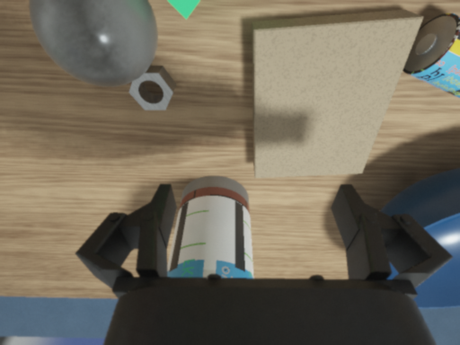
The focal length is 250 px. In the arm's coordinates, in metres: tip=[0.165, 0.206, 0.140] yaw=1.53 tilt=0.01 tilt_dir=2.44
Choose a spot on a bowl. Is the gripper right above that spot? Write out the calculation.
Bowl: pixel (429, 211)
Spot straight below the gripper: (247, 116)
Offset right in the image ≈ 0.127 m
Offset up in the image ≈ -0.042 m
Image right, in the arm's axes = (cos(yaw), sin(yaw)) = (cos(1.53), sin(1.53)) = (0.041, 0.999)
Image up, in the arm's axes = (-sin(yaw), cos(yaw)) = (-0.999, 0.041)
Move = offset right × image right + offset up × image up = 0.127 × (0.041, 0.999) + (-0.042) × (-0.999, 0.041) = (0.047, 0.125) m
Goal = tip + move = (0.165, 0.206) + (0.047, 0.125) = (0.212, 0.331) m
Length of the move = √(0.047² + 0.125²) = 0.134 m
Lined up (within 0.02 m)? 0.134 ≥ 0.02, so no
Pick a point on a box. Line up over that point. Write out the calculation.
Box: pixel (324, 89)
Spot straight below the gripper: (247, 116)
Offset right in the image ≈ 0.047 m
Offset up in the image ≈ 0.031 m
Image right, in the arm's axes = (cos(yaw), sin(yaw)) = (cos(1.53), sin(1.53)) = (0.041, 0.999)
Image up, in the arm's axes = (-sin(yaw), cos(yaw)) = (-0.999, 0.041)
Move = offset right × image right + offset up × image up = 0.047 × (0.041, 0.999) + 0.031 × (-0.999, 0.041) = (-0.029, 0.048) m
Goal = tip + move = (0.165, 0.206) + (-0.029, 0.048) = (0.136, 0.254) m
Length of the move = √((-0.029)² + 0.048²) = 0.056 m
Lined up before moving (within 0.02 m)? 0.056 ≥ 0.02, so no
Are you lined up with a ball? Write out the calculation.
Ball: pixel (97, 38)
Spot straight below the gripper: (247, 116)
Offset right in the image ≈ -0.068 m
Offset up in the image ≈ 0.070 m
Image right, in the arm's axes = (cos(yaw), sin(yaw)) = (cos(1.53), sin(1.53)) = (0.041, 0.999)
Image up, in the arm's axes = (-sin(yaw), cos(yaw)) = (-0.999, 0.041)
Move = offset right × image right + offset up × image up = -0.068 × (0.041, 0.999) + 0.070 × (-0.999, 0.041) = (-0.073, -0.065) m
Goal = tip + move = (0.165, 0.206) + (-0.073, -0.065) = (0.092, 0.141) m
Length of the move = √((-0.073)² + (-0.065)²) = 0.098 m
Lined up (within 0.02 m)? 0.098 ≥ 0.02, so no
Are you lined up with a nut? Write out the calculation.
Nut: pixel (151, 98)
Spot straight below the gripper: (247, 116)
Offset right in the image ≈ -0.069 m
Offset up in the image ≈ 0.019 m
Image right, in the arm's axes = (cos(yaw), sin(yaw)) = (cos(1.53), sin(1.53)) = (0.041, 0.999)
Image up, in the arm's axes = (-sin(yaw), cos(yaw)) = (-0.999, 0.041)
Move = offset right × image right + offset up × image up = -0.069 × (0.041, 0.999) + 0.019 × (-0.999, 0.041) = (-0.022, -0.068) m
Goal = tip + move = (0.165, 0.206) + (-0.022, -0.068) = (0.143, 0.138) m
Length of the move = √((-0.022)² + (-0.068)²) = 0.071 m
Lined up (within 0.02 m)? 0.071 ≥ 0.02, so no
